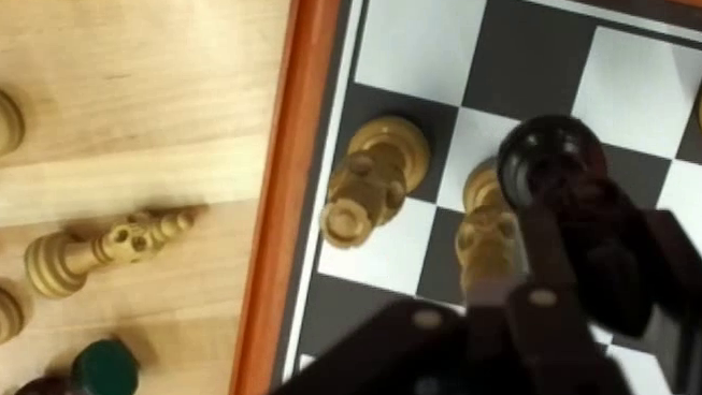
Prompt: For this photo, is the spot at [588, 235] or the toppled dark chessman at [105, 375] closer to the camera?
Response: spot at [588, 235]

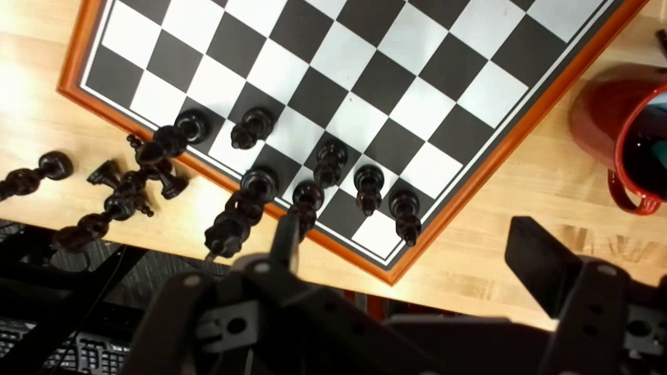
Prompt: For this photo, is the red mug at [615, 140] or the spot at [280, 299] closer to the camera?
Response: spot at [280, 299]

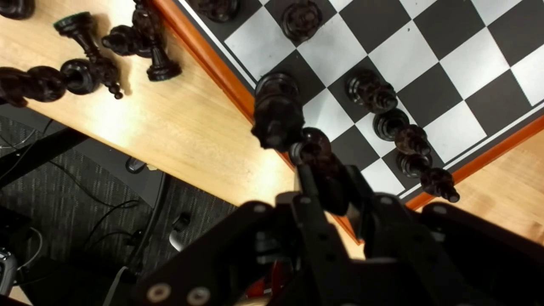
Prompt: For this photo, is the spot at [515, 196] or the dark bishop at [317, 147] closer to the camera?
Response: dark bishop at [317, 147]

